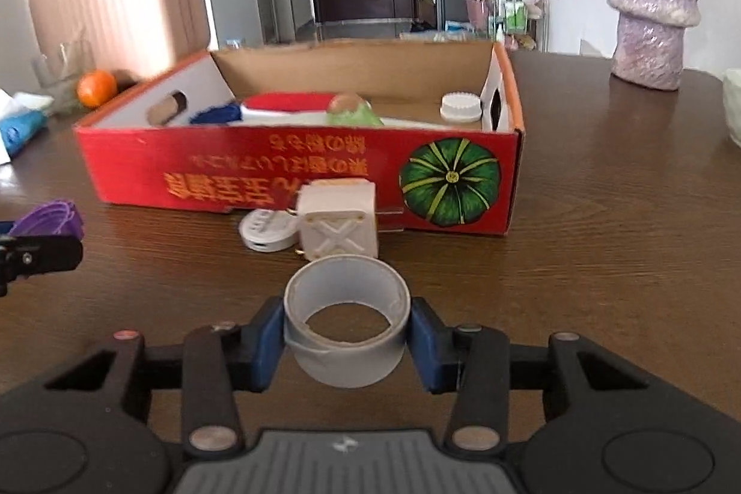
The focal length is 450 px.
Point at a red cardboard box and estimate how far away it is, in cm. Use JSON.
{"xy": [440, 176], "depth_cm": 25.4}
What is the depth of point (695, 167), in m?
0.314
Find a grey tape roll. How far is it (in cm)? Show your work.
Position in the image: (330, 282)
Endpoints: (347, 255), (347, 387)
Apparent size = 387 - 255 = 132 px
Physical size ≈ 4.2 cm
Distance from the camera = focal length × physical size / apparent size = 450 × 4.2 / 132 = 14.3 cm
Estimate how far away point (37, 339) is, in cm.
22.0
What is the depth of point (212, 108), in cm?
45.0
